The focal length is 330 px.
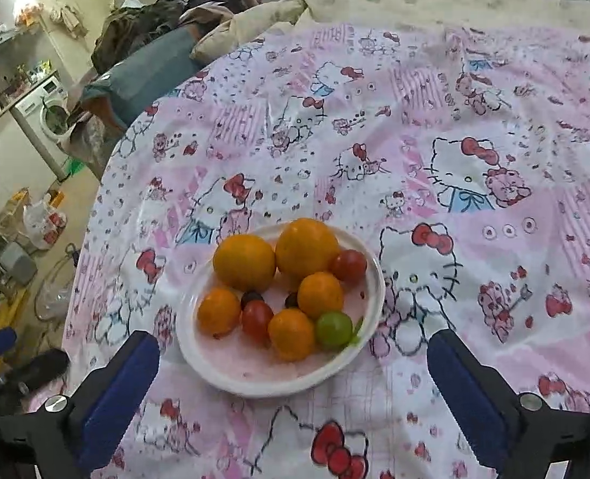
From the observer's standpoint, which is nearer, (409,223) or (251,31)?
(409,223)

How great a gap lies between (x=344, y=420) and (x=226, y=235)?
0.836 feet

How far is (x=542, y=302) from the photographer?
0.228m

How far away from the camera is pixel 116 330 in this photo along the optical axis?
325mm

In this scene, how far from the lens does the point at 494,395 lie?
2.67 inches

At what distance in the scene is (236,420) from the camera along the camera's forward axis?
9.84 inches

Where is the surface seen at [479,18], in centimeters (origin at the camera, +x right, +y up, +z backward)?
(52.7, 63.1, -68.5)

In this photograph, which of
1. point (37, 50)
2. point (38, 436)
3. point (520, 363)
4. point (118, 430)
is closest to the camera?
point (38, 436)

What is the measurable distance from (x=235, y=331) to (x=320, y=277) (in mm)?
100

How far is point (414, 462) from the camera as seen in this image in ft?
0.578

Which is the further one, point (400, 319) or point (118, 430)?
point (400, 319)

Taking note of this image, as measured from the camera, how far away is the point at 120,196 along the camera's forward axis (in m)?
0.498

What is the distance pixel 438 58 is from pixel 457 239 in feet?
1.230

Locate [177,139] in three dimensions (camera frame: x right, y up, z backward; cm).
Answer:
(-20.9, 17.7, -54.6)

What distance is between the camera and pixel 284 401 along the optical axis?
24.9 cm

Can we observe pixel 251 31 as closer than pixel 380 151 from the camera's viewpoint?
No

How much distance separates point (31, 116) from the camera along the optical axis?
6.052ft

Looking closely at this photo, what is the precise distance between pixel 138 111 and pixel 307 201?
1.295ft

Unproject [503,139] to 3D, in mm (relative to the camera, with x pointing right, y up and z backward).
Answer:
(265, 127, -349)

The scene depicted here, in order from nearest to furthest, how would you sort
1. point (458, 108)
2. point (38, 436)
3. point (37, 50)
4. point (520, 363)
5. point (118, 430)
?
point (38, 436)
point (118, 430)
point (520, 363)
point (458, 108)
point (37, 50)

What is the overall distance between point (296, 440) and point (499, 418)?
0.205 meters

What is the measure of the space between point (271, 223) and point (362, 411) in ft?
0.768

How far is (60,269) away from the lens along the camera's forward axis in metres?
1.356
